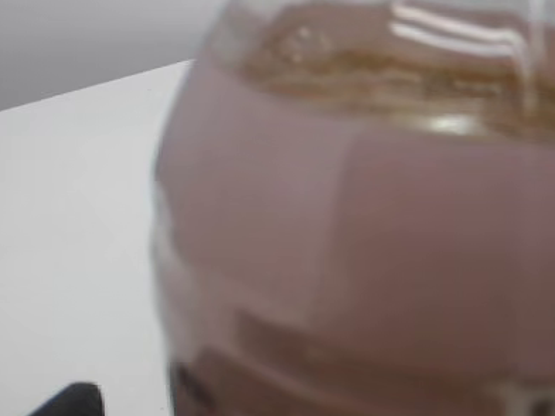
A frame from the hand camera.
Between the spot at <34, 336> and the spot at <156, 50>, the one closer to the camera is the spot at <34, 336>.
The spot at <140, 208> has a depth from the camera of 34 centimeters.
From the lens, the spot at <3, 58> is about 57 centimeters away.
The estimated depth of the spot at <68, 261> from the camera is 30 centimeters.
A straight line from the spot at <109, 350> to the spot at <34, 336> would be 3 centimeters long.
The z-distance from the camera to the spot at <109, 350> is 25 centimeters.
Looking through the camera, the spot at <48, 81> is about 60 centimeters away.
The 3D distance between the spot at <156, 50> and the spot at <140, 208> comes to 34 centimeters.
